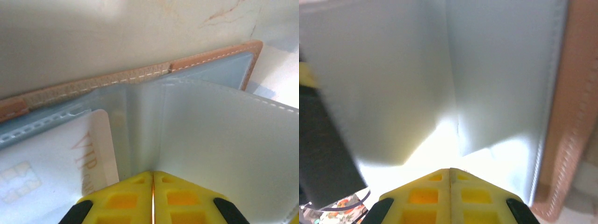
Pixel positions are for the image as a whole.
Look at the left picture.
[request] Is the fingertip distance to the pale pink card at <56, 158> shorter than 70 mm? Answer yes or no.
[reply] Yes.
